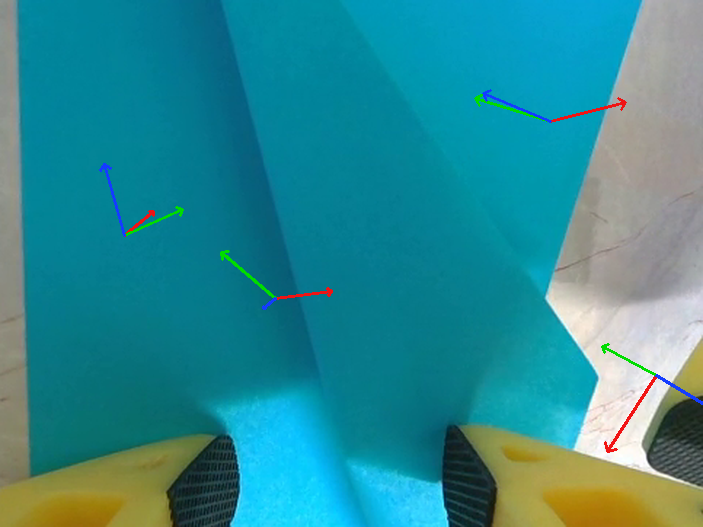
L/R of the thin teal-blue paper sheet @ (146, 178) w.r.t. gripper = Left
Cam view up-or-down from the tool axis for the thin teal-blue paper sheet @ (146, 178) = Up
